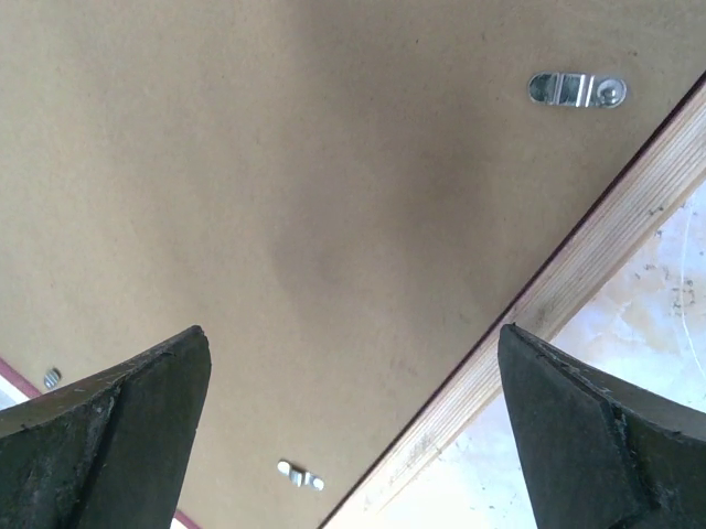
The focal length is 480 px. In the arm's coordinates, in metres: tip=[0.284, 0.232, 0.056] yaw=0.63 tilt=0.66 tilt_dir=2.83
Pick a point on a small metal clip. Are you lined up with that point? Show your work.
Small metal clip: at (566, 88)
Spot straight below the gripper: (390, 296)
Gap right in the picture ≈ 0.052 m
Gap up in the picture ≈ 0.073 m
Picture right, in the arm's axes = (cos(yaw), sin(yaw)) = (cos(0.63), sin(0.63)) = (0.808, 0.589)
Picture up, in the arm's axes = (-sin(yaw), cos(yaw)) = (-0.589, 0.808)
Move = gap right × picture right + gap up × picture up = 0.052 × (0.808, 0.589) + 0.073 × (-0.589, 0.808) = (-0.001, 0.090) m
New position = tip + move = (0.284, 0.232) + (-0.001, 0.090) = (0.283, 0.322) m
Distance to move = √((-0.001)² + 0.090²) = 0.090 m
Lined up (within 0.02 m)? 0.090 ≥ 0.02, so no
